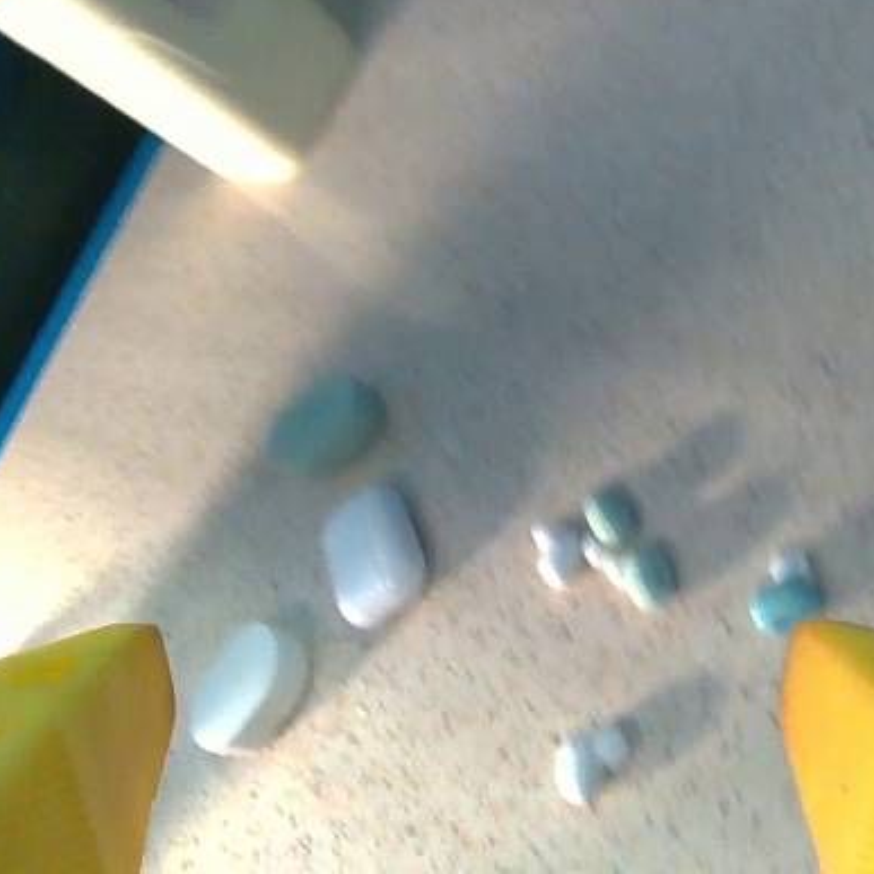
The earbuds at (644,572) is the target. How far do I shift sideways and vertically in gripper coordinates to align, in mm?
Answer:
61 mm right, then 134 mm down
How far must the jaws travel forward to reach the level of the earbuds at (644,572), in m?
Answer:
0.170 m
